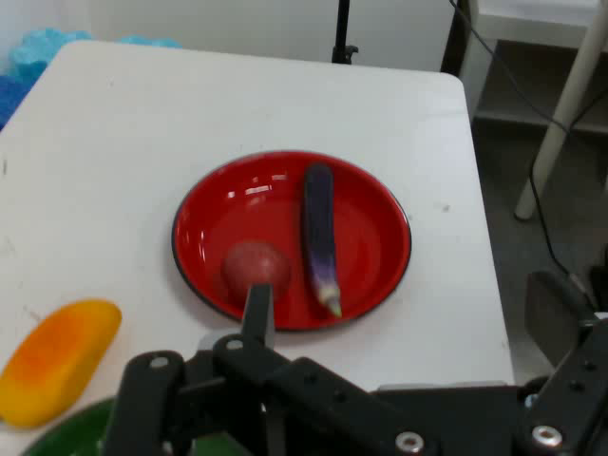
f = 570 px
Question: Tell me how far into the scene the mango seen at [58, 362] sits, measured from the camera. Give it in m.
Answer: 0.457 metres

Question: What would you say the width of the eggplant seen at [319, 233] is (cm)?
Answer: 3.4 centimetres

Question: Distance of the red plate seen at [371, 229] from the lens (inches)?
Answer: 24.6 inches

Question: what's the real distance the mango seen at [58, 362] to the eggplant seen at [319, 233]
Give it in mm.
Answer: 262 millimetres

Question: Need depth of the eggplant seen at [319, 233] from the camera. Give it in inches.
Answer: 22.8 inches

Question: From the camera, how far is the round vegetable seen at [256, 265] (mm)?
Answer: 515 millimetres

